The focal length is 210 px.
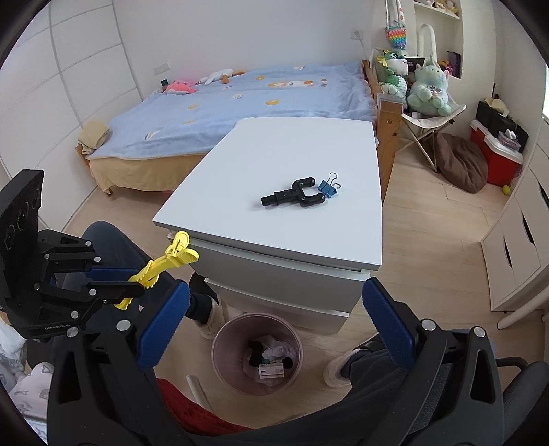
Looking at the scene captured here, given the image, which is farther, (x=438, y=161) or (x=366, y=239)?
(x=438, y=161)

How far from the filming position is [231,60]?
1.36 meters

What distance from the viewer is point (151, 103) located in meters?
1.31

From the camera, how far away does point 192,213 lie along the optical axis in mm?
308

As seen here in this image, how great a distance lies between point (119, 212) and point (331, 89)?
154.2 cm

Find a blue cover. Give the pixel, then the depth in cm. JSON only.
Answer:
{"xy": [240, 100], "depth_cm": 95.3}

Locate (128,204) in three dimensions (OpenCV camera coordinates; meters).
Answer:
(-1.029, -0.121, 1.216)

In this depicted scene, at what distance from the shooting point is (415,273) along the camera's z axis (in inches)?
25.57

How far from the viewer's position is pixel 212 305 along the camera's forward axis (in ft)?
2.04

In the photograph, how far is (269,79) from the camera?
1.20m

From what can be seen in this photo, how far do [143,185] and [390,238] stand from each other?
1.26m

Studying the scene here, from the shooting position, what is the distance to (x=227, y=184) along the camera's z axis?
1.115 ft

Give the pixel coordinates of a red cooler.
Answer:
(494, 161)

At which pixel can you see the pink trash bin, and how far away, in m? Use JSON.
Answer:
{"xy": [256, 353], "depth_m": 0.528}

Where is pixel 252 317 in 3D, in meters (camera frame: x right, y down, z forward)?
(-0.055, 0.229, 0.469)

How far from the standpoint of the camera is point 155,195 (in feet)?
4.00

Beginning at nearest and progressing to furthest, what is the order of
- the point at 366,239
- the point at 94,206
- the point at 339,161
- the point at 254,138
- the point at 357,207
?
the point at 366,239
the point at 357,207
the point at 339,161
the point at 254,138
the point at 94,206

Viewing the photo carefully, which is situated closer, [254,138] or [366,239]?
[366,239]

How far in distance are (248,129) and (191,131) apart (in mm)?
356

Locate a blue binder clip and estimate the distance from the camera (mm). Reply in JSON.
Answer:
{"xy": [328, 187], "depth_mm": 284}

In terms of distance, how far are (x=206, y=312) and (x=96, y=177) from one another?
140.4cm
